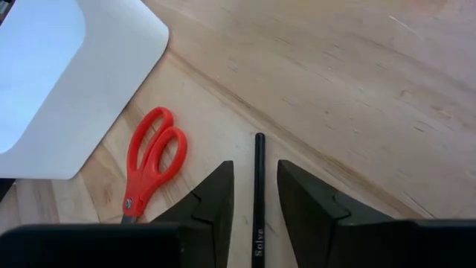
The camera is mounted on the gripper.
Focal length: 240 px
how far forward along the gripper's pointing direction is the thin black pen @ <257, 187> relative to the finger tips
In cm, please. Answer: 0.8 cm from the fingertips.
